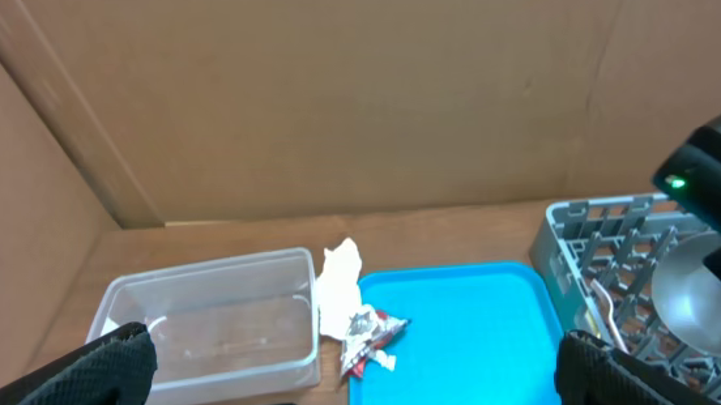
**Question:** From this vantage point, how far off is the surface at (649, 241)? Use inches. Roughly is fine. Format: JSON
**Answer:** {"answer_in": 27}

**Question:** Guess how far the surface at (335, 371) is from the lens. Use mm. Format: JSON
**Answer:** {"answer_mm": 613}

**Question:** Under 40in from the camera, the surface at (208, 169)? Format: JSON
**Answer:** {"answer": true}

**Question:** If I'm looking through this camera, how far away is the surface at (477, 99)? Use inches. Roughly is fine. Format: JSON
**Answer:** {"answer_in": 26}

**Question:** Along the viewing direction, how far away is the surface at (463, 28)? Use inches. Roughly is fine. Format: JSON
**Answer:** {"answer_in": 22}

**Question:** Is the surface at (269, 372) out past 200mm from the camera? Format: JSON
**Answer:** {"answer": true}

